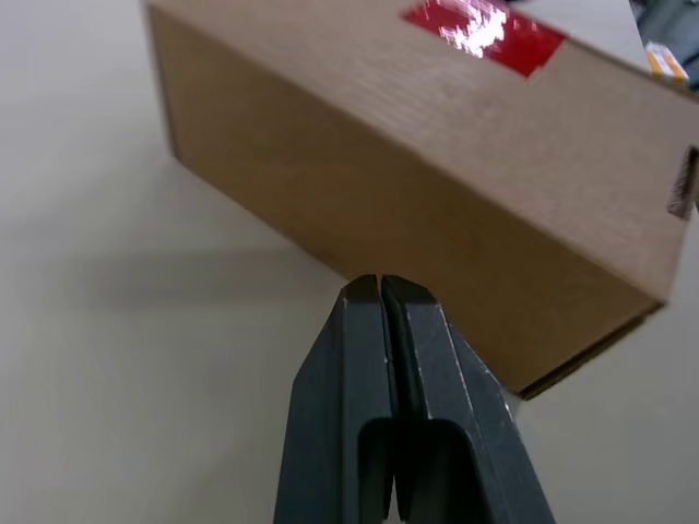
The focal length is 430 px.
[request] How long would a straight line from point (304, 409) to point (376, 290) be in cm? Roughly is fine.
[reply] 3 cm
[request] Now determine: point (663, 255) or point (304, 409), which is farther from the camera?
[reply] point (663, 255)
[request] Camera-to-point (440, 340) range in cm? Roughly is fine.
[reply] 7 cm
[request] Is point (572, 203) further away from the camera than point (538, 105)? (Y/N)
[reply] N
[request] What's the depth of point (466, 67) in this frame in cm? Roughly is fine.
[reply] 13 cm
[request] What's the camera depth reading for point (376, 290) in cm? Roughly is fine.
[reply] 8 cm
